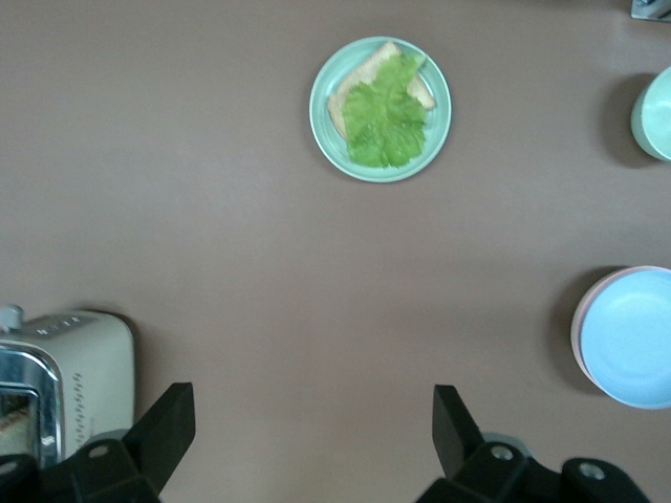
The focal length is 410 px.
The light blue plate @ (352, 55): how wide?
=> The light blue plate @ (352, 55): about 201 millimetres.
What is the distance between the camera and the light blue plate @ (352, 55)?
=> Somewhere near 573 millimetres.
